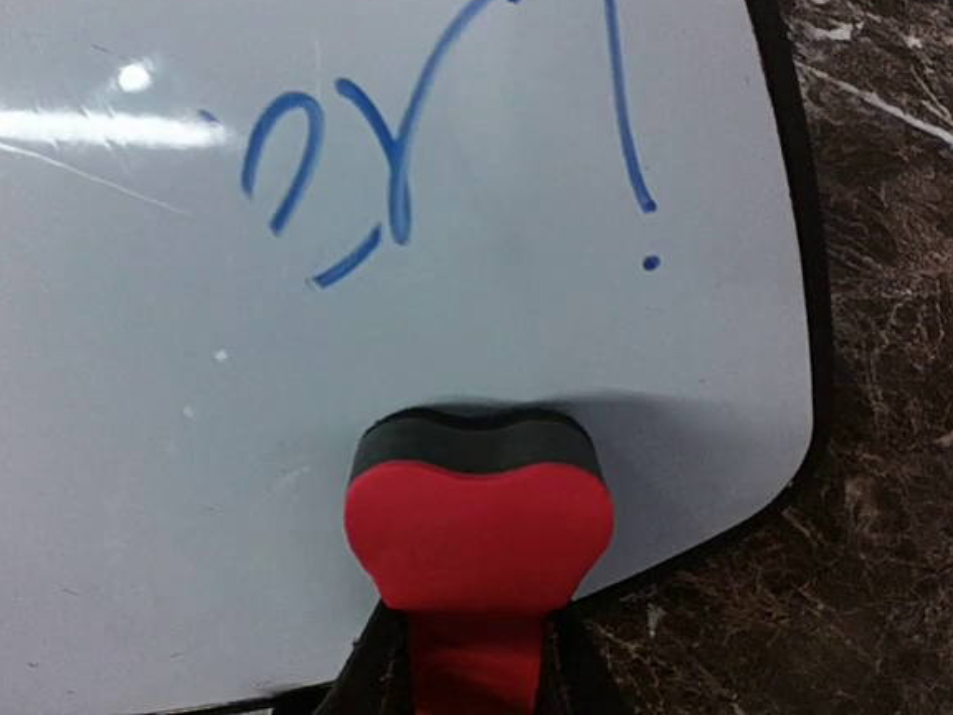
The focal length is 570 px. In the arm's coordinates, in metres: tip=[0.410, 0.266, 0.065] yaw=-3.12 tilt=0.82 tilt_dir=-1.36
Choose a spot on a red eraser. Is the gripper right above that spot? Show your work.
Red eraser: pixel (478, 520)
Where the gripper would land: (474, 606)
Offset right in the picture ~ 0.005 m
Offset up in the picture ~ 0.016 m
Picture right, in the arm's axes = (cos(yaw), sin(yaw)) = (cos(-3.12), sin(-3.12)) = (-1.000, -0.022)
Picture up, in the arm's axes = (-sin(yaw), cos(yaw)) = (0.022, -1.000)
Move = offset right * picture right + offset up * picture up = 0.005 * (-1.000, -0.022) + 0.016 * (0.022, -1.000) = (-0.005, -0.016) m
New position = tip + move = (0.410, 0.266) + (-0.005, -0.016) = (0.405, 0.250) m
Length of the move = sqrt((-0.005)**2 + (-0.016)**2) = 0.017 m
Lined up (within 0.02 m)? 0.017 < 0.02, so yes
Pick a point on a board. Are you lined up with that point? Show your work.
Board: pixel (157, 418)
Where the gripper would land: (474, 606)
Offset right in the picture ~ -0.047 m
Offset up in the picture ~ 0.030 m
Picture right, in the arm's axes = (cos(yaw), sin(yaw)) = (cos(-3.12), sin(-3.12)) = (-1.000, -0.022)
Picture up, in the arm's axes = (-sin(yaw), cos(yaw)) = (0.022, -1.000)
Move = offset right * picture right + offset up * picture up = -0.047 * (-1.000, -0.022) + 0.030 * (0.022, -1.000) = (0.048, -0.029) m
New position = tip + move = (0.410, 0.266) + (0.048, -0.029) = (0.458, 0.237) m
Length of the move = sqrt(0.048**2 + (-0.029)**2) = 0.056 m
Lined up (within 0.02 m)? 0.056 >= 0.02, so no
